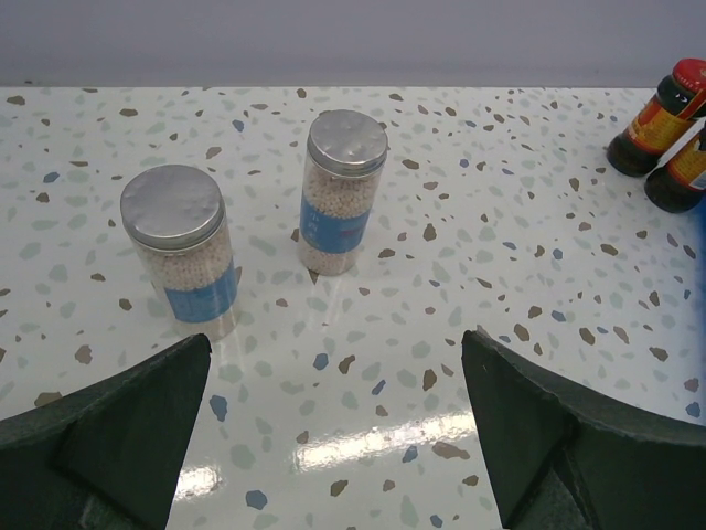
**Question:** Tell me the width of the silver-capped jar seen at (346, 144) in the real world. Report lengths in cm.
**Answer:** 5.5

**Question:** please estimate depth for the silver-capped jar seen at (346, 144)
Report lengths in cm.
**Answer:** 30.2

